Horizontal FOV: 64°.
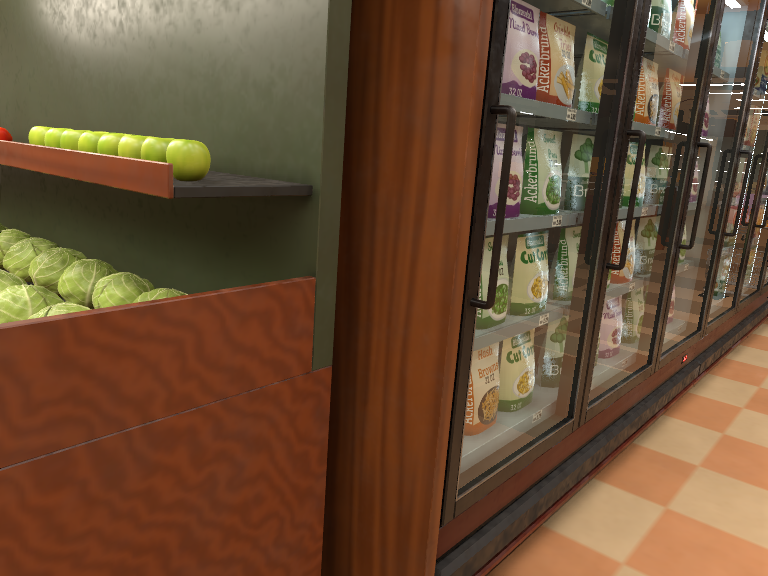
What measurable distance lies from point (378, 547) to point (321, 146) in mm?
972

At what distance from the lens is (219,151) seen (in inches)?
54.37

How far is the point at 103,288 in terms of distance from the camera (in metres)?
1.40

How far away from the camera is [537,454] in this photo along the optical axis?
70.18 inches

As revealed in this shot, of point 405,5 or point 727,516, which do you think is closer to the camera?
point 405,5

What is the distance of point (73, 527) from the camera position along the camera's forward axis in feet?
3.08

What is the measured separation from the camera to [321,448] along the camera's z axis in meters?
1.34

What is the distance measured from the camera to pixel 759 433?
3.06 meters

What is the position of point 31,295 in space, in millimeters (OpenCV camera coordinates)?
(-718, 15, 1255)

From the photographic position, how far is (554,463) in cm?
196.4

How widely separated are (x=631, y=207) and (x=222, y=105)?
3.928ft

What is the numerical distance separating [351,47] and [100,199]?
2.957 ft

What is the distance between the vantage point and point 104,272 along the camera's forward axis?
1.54m

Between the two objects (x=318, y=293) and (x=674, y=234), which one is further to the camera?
(x=674, y=234)

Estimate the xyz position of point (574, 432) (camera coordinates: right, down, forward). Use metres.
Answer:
(0.634, 0.481, 2.048)

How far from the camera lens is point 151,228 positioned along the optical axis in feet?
5.30

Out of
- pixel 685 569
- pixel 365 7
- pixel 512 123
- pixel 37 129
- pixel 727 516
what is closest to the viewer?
pixel 512 123

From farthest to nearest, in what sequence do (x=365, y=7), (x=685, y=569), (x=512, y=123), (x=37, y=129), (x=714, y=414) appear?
(x=714, y=414) → (x=685, y=569) → (x=37, y=129) → (x=365, y=7) → (x=512, y=123)

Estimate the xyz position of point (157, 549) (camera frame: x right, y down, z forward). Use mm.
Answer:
(-392, 453, 1066)

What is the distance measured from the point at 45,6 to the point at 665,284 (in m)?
2.37

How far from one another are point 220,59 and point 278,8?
0.21 meters

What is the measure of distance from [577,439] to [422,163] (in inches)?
49.51

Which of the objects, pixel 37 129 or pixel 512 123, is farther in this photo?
pixel 37 129
